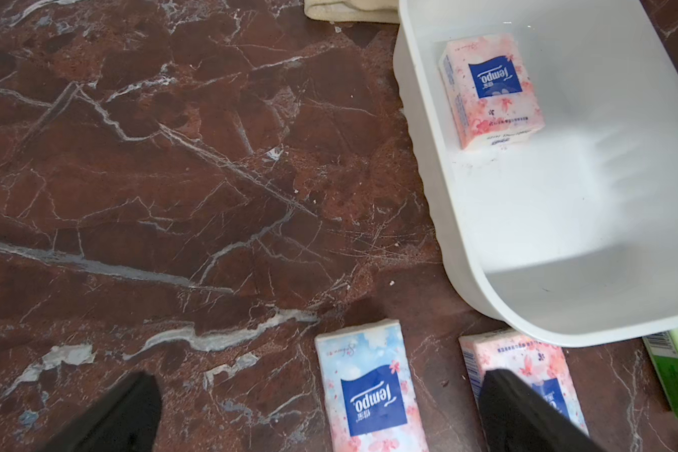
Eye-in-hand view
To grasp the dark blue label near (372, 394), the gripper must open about 3.2 cm.
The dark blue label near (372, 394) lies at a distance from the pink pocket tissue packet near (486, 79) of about 21.1 cm.
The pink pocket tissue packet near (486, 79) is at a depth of 24.3 cm.
